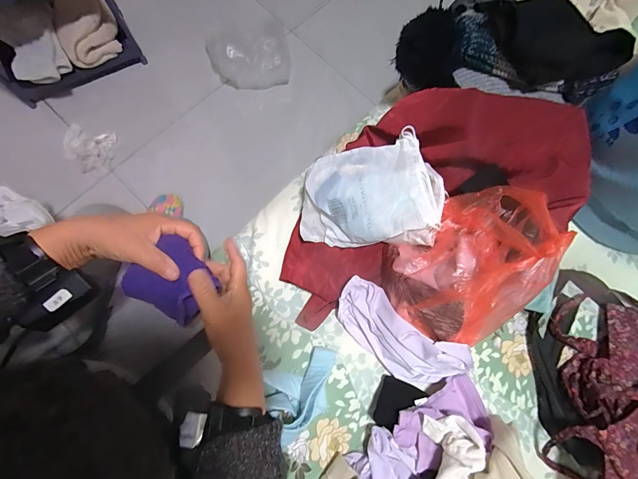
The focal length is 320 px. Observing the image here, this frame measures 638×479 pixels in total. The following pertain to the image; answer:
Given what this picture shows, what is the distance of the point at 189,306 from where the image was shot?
1.167ft

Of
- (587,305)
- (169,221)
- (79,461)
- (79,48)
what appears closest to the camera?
(79,461)

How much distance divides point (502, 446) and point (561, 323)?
0.251m

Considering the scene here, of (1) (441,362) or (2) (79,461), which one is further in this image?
(1) (441,362)

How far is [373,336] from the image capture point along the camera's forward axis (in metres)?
0.510

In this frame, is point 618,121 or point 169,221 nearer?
point 169,221

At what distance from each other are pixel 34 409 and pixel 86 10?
1095 millimetres

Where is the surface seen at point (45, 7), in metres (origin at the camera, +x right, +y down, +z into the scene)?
(-0.731, -0.621, 0.860)

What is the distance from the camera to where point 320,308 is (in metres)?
0.522

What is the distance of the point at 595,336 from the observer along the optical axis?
549mm

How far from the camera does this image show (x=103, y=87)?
41.30 inches

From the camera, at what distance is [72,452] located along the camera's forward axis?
22.1 centimetres

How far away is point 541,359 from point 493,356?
8.3 centimetres

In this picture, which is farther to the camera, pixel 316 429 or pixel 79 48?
pixel 79 48

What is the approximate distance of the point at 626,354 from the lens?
20.19 inches

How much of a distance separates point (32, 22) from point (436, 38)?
3.581 feet

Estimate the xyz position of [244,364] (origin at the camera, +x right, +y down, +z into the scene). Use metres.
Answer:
(-0.077, 0.129, 0.332)

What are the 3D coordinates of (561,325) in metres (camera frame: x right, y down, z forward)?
(0.408, 0.145, 0.540)

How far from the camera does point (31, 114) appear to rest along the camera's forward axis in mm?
1000

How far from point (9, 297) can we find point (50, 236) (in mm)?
65

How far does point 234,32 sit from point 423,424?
1.474 metres

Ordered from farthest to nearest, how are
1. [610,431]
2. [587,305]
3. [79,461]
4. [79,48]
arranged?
1. [79,48]
2. [587,305]
3. [610,431]
4. [79,461]

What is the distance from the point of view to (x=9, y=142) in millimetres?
1032
